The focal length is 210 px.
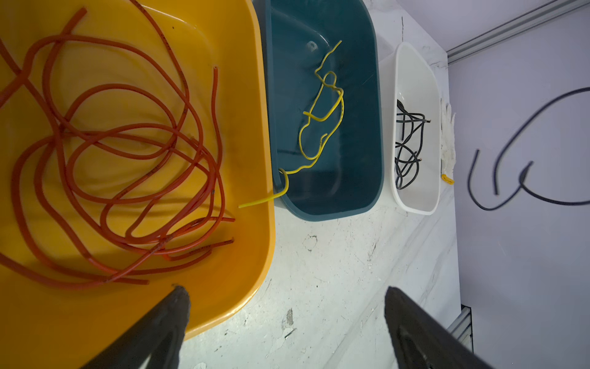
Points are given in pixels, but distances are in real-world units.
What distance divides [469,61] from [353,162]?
65.0 centimetres

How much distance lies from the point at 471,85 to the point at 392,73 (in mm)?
532

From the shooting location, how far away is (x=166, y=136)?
178 mm

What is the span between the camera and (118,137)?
0.159 metres

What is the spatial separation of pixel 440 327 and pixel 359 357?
326 millimetres

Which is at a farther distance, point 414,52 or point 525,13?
point 525,13

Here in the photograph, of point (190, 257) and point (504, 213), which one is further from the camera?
point (504, 213)

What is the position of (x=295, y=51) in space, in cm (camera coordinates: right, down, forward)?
(0.7, -15.8, 26.8)

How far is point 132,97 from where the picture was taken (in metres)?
0.165

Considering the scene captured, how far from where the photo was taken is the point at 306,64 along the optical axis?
279 mm

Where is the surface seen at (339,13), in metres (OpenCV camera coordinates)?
(0.068, -0.213, 0.281)

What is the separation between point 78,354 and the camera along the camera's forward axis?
103 millimetres

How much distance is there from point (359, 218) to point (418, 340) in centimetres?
26.9

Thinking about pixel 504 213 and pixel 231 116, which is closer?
pixel 231 116

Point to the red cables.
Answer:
[214,112]

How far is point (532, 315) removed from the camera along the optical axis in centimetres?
52.5

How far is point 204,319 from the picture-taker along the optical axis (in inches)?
5.26

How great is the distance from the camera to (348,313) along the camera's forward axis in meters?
0.307
